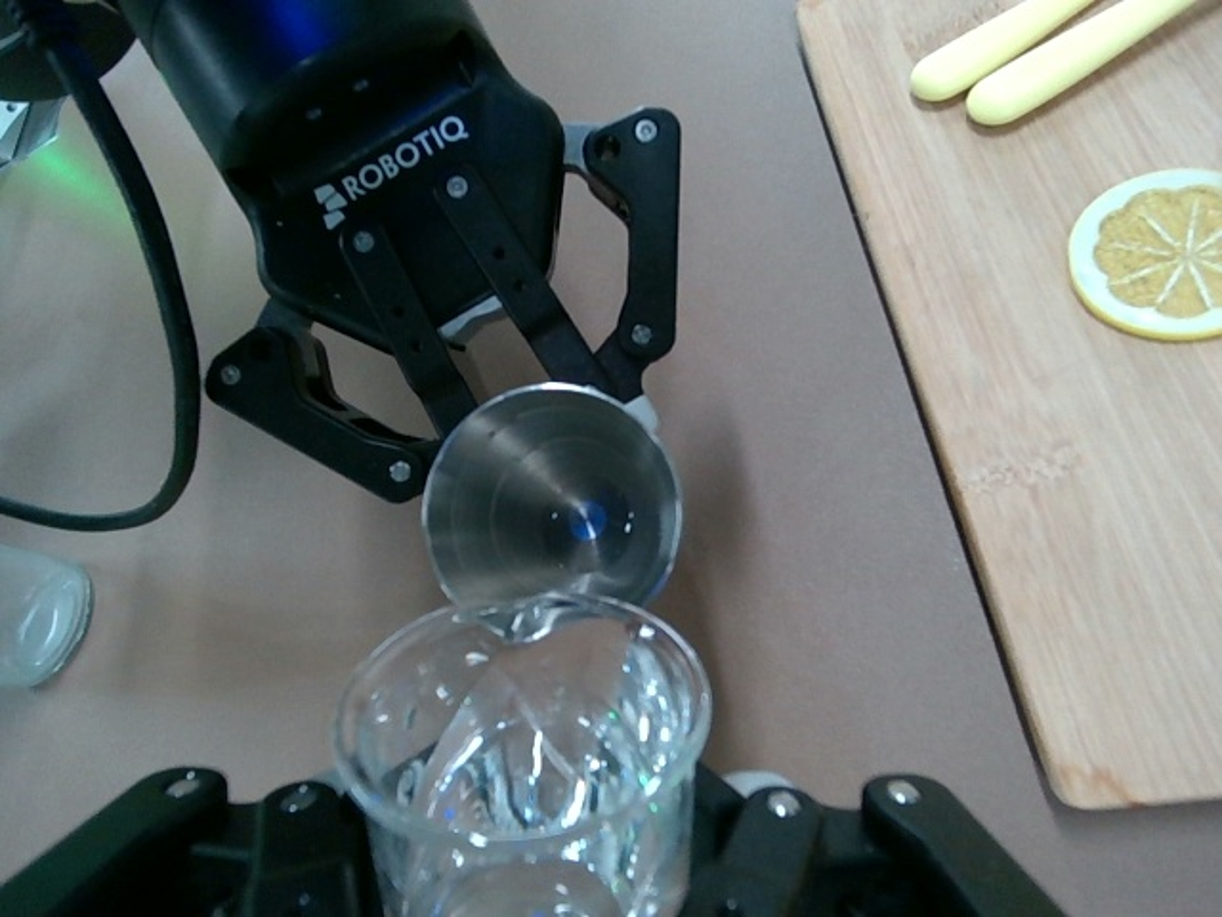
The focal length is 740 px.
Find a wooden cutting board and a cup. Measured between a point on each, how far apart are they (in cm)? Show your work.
Wooden cutting board: at (1075, 430), depth ≈ 22.0 cm
Cup: at (520, 740), depth ≈ 13.2 cm
Offset across the image ≈ 16.6 cm
Depth offset = 22.0 − 13.2 = 8.8 cm
Straight-line distance = √(offset across the image² + depth offset²) = √(16.6² + 8.8²) = 18.8 cm
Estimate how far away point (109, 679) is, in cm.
37.9
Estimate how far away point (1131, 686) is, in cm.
19.3
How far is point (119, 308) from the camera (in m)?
0.51
